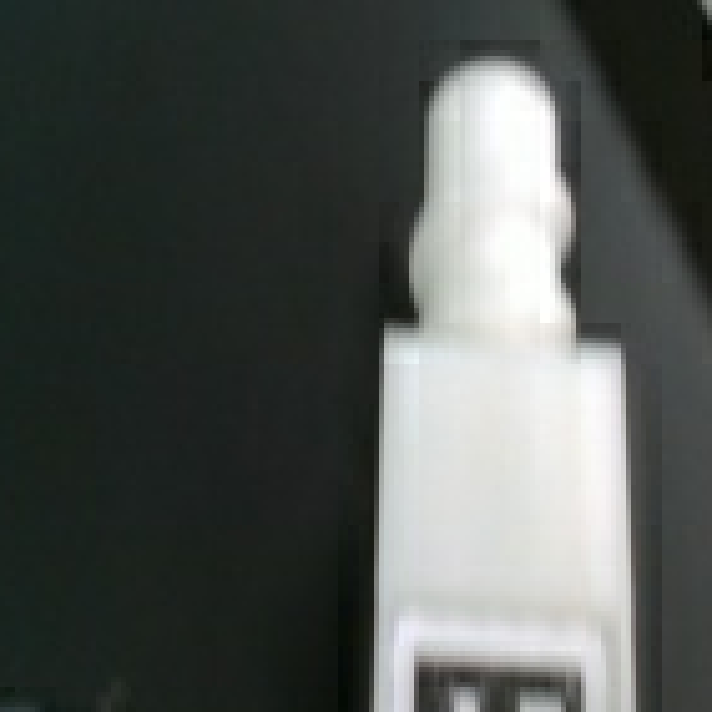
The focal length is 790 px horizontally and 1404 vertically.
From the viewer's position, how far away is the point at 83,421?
0.433 feet

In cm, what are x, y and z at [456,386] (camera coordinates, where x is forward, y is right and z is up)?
(9.8, 1.2, -0.2)

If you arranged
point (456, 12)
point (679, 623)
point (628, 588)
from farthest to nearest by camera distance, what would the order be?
1. point (456, 12)
2. point (679, 623)
3. point (628, 588)

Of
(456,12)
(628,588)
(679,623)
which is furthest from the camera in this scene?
(456,12)

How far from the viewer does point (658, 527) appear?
123mm

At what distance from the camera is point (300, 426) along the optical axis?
0.13 meters

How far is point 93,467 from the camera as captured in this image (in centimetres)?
13.0

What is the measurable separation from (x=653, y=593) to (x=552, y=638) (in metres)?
0.04

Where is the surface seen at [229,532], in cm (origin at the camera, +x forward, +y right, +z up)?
(12.7, -2.0, -1.6)

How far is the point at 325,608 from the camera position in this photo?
0.406 ft

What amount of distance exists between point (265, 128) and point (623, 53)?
0.211 feet

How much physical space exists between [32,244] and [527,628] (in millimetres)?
92

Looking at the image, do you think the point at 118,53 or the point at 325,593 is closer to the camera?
the point at 325,593

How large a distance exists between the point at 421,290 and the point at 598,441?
0.03 metres

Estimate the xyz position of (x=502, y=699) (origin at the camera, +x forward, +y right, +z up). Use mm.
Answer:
(90, 17, -22)

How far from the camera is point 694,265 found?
0.430 feet

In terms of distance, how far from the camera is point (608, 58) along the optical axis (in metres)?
0.14

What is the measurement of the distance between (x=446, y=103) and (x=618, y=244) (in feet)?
0.12

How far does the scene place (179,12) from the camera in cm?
14.6

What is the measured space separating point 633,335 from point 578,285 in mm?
10

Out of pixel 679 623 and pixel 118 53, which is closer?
pixel 679 623

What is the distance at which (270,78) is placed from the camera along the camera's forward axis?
143 millimetres

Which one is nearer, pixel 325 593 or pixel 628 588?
pixel 628 588
